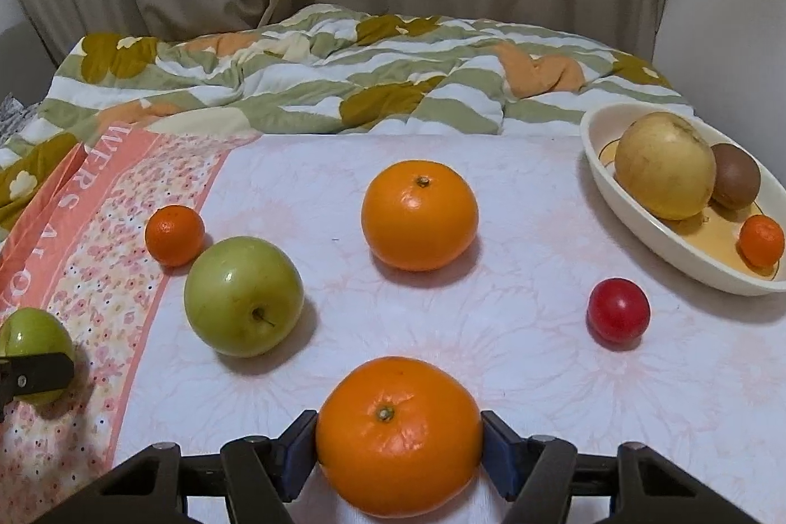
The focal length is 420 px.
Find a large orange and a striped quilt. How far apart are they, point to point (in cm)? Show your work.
Large orange: at (397, 431), depth ≈ 11.3 cm
Striped quilt: at (329, 70), depth ≈ 75.7 cm
Offset across the image ≈ 57.1 cm
Depth offset = 75.7 − 11.3 = 64.4 cm
Straight-line distance = √(offset across the image² + depth offset²) = √(57.1² + 64.4²) = 86.1 cm
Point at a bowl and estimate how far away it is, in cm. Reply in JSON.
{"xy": [603, 125], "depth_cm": 26.1}
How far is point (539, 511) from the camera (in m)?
0.065
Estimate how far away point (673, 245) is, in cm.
18.4
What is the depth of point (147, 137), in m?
0.344
